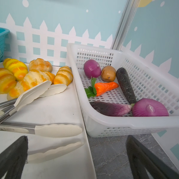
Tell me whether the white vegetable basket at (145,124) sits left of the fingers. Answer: No
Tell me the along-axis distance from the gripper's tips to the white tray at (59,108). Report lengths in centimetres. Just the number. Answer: 14.8
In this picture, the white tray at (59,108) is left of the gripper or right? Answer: left
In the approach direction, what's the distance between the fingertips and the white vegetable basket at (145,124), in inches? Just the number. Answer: 1.6
